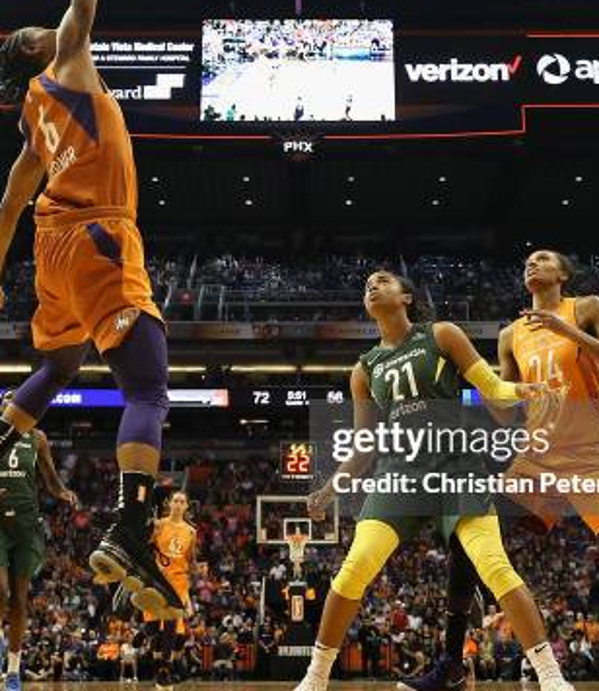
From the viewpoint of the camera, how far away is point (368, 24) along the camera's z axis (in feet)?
64.5

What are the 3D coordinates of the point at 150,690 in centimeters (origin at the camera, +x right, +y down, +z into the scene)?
(-128, 294, 971)

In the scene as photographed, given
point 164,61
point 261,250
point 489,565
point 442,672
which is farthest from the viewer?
point 261,250

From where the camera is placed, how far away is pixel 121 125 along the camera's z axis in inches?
147

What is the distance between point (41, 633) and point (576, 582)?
400 inches

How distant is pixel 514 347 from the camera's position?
18.3 feet

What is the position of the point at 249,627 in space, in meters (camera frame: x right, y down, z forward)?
(-0.77, 4.34, 17.46)

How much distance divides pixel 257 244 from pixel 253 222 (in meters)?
0.76

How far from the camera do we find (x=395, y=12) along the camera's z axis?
2241 cm

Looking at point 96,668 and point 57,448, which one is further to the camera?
point 57,448

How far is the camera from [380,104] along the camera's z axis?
1925 centimetres

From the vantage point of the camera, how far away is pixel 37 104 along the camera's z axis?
12.4 feet

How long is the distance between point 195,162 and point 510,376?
65.9 ft

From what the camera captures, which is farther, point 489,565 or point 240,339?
point 240,339

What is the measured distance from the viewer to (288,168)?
2563 centimetres

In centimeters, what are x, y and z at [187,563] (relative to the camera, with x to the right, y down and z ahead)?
(-115, 222, 1154)

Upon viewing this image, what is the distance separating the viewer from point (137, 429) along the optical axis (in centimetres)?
369

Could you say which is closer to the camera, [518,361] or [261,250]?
[518,361]

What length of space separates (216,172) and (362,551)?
70.5 ft

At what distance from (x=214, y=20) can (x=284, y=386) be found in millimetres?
10340

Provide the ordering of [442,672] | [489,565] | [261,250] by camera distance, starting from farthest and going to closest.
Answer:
1. [261,250]
2. [442,672]
3. [489,565]

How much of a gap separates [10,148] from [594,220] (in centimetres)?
1537

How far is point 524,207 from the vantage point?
28372 millimetres
